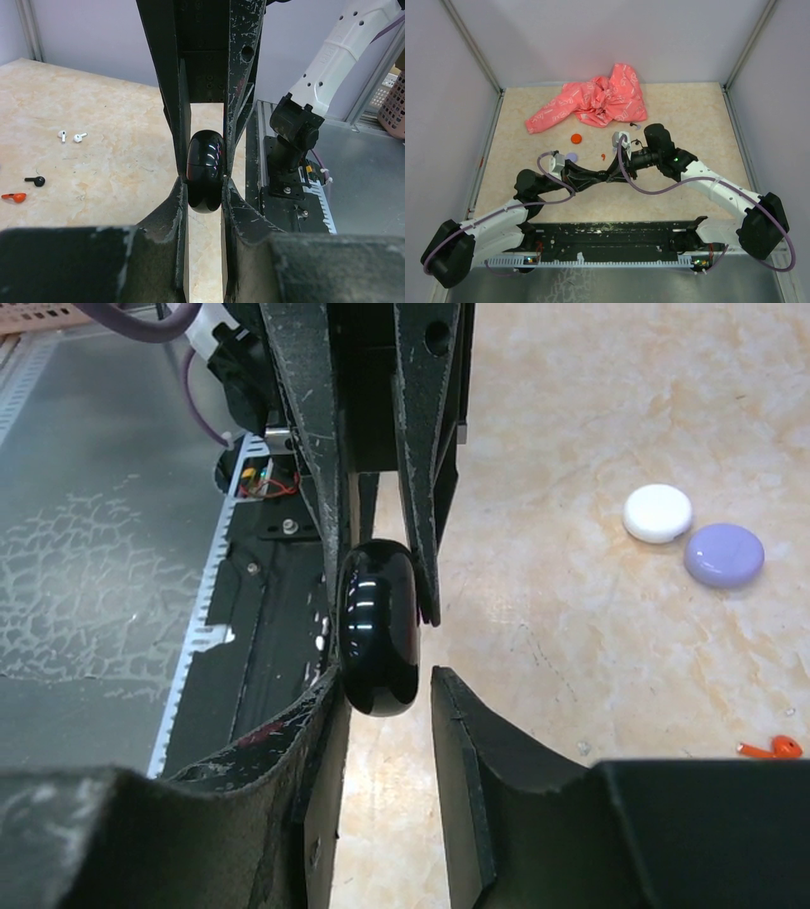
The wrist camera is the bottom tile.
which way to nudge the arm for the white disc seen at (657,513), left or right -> My answer: right.
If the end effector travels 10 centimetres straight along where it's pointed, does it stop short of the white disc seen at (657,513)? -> Yes.
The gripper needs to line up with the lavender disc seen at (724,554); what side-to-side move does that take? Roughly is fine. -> Estimate: 23 centimetres to the right.
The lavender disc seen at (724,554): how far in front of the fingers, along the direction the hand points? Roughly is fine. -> Estimated 17 centimetres.
